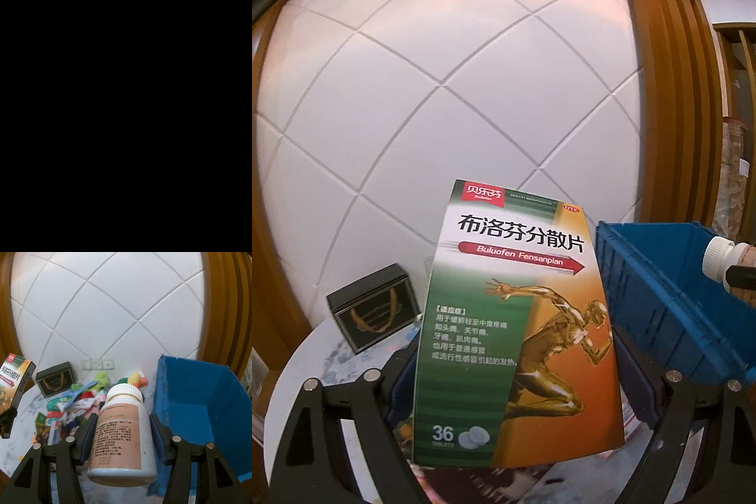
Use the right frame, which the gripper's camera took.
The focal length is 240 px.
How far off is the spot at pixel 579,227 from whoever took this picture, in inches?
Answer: The depth is 5.4 in.
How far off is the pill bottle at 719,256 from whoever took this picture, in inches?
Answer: The depth is 6.0 in.
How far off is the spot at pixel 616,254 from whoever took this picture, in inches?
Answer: The depth is 20.8 in.
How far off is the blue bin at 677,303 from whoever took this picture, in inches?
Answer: The depth is 12.5 in.
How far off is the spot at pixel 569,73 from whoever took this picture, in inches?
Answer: The depth is 25.0 in.
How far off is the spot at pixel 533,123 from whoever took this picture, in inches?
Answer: The depth is 27.5 in.
